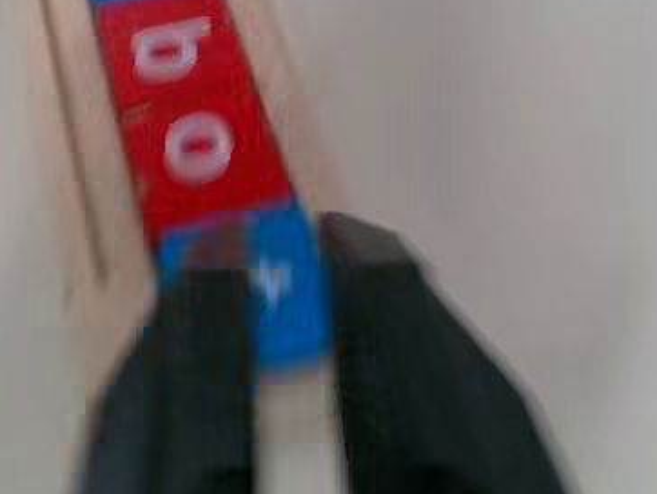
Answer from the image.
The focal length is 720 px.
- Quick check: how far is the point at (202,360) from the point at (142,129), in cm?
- 8.3 centimeters.
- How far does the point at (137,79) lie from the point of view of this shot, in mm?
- 145 millimeters.
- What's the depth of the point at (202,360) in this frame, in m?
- 0.069 meters.
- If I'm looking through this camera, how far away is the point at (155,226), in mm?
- 133 millimeters.
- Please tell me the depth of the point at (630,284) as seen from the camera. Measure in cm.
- 15.7 centimeters.
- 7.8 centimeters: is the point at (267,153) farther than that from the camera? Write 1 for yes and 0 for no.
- 1
